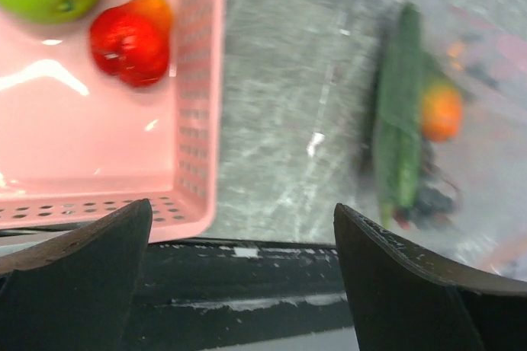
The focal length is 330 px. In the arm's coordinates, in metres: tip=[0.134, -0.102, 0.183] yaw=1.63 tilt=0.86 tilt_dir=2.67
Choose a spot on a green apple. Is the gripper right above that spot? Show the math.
Green apple: pixel (42, 4)
Going straight down, the gripper lands at: (151, 159)
Error right in the picture: about -0.073 m
Error up in the picture: about 0.105 m
Picture right, in the arm's axes = (cos(yaw), sin(yaw)) = (cos(1.63), sin(1.63)) = (-0.059, 0.998)
Picture up, in the arm's axes = (-sin(yaw), cos(yaw)) = (-0.998, -0.059)
Move = error right * picture right + error up * picture up = -0.073 * (-0.059, 0.998) + 0.105 * (-0.998, -0.059) = (-0.100, -0.079) m
Target = tip + move = (0.134, -0.102) + (-0.100, -0.079) = (0.034, -0.181) m
Length of the move = sqrt((-0.100)^2 + (-0.079)^2) = 0.127 m
Lined up (within 0.02 m)? 0.127 >= 0.02, so no
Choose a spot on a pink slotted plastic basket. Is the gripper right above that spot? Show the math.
Pink slotted plastic basket: pixel (62, 145)
Going straight down, the gripper lands at: (151, 159)
Error right in the picture: about -0.068 m
Error up in the picture: about 0.015 m
Picture right, in the arm's axes = (cos(yaw), sin(yaw)) = (cos(1.63), sin(1.63)) = (-0.059, 0.998)
Picture up, in the arm's axes = (-sin(yaw), cos(yaw)) = (-0.998, -0.059)
Move = error right * picture right + error up * picture up = -0.068 * (-0.059, 0.998) + 0.015 * (-0.998, -0.059) = (-0.011, -0.069) m
Target = tip + move = (0.134, -0.102) + (-0.011, -0.069) = (0.123, -0.171) m
Length of the move = sqrt((-0.011)^2 + (-0.069)^2) = 0.070 m
Lined up (within 0.02 m)? 0.070 >= 0.02, so no
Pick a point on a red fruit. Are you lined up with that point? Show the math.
Red fruit: pixel (130, 43)
Going straight down, the gripper lands at: (151, 159)
Error right in the picture: about -0.023 m
Error up in the picture: about 0.089 m
Picture right, in the arm's axes = (cos(yaw), sin(yaw)) = (cos(1.63), sin(1.63)) = (-0.059, 0.998)
Picture up, in the arm's axes = (-sin(yaw), cos(yaw)) = (-0.998, -0.059)
Move = error right * picture right + error up * picture up = -0.023 * (-0.059, 0.998) + 0.089 * (-0.998, -0.059) = (-0.087, -0.028) m
Target = tip + move = (0.134, -0.102) + (-0.087, -0.028) = (0.047, -0.130) m
Length of the move = sqrt((-0.087)^2 + (-0.028)^2) = 0.091 m
Lined up (within 0.02 m)? 0.091 >= 0.02, so no
